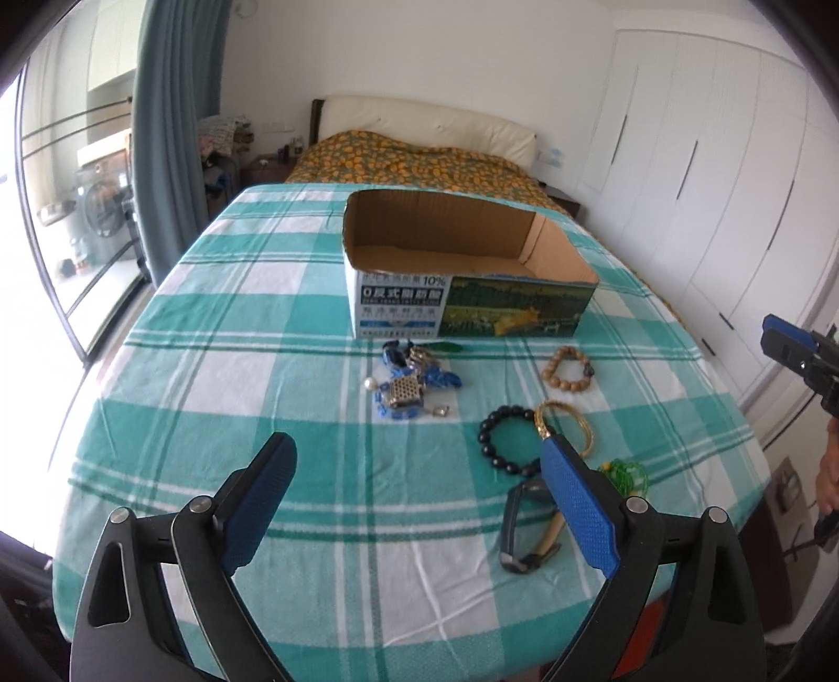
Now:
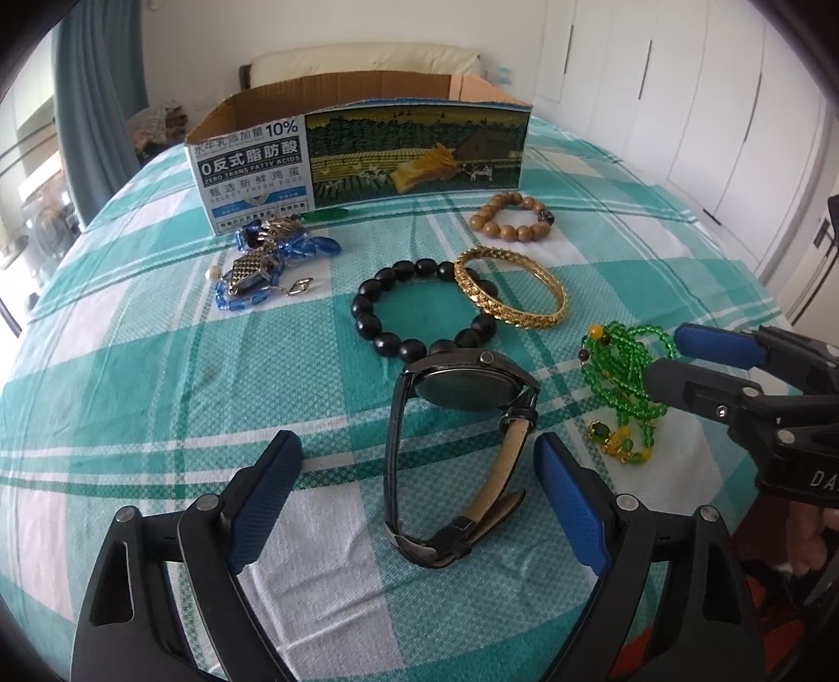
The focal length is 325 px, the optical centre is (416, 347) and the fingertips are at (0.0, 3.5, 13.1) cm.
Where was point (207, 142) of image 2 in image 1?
[375, 274]
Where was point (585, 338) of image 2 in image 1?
[599, 468]
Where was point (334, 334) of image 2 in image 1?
[466, 450]
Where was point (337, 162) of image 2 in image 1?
[463, 311]
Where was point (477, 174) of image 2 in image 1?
[548, 328]
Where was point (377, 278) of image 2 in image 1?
[491, 417]
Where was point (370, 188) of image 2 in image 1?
[477, 331]
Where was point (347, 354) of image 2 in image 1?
[474, 464]
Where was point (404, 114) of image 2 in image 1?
[517, 286]
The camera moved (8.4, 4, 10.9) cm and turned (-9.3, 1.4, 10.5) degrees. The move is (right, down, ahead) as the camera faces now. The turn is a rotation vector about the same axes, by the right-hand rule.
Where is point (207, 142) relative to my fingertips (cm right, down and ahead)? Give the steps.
In image 1: (375, 274)
Lens distortion: too large to triangulate
Depth by eye ≈ 15.3 cm
Right of the camera ≈ -14.2 cm
Down from the camera ≈ -13.9 cm
From the fingertips = (right, down, depth) - fingertips = (-14.2, -13.9, 15.3) - (0.0, 3.5, 13.1) = (-14.2, -17.4, 2.2) cm
Is that point where the fingertips would close? no
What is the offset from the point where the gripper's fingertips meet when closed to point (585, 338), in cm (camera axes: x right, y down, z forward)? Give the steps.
In image 1: (599, 468)
Lens distortion: too large to triangulate
Depth by eye ≈ 14.0 cm
Right of the camera ≈ 8.1 cm
Down from the camera ≈ -0.4 cm
From the fingertips = (right, down, depth) - fingertips = (8.1, -0.4, 14.0) - (0.0, 3.5, 13.1) = (8.1, -3.9, 0.9) cm
Is that point where the fingertips would close? no
